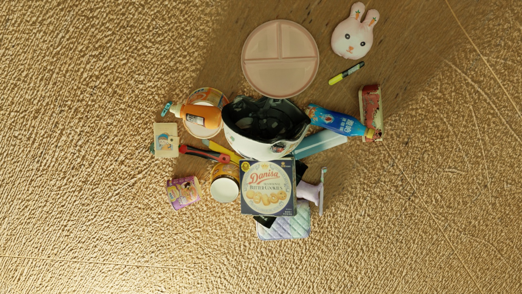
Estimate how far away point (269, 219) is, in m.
1.21
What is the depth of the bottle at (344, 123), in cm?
114.4
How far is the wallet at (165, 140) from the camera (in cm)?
122.5
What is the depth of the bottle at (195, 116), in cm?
106.9
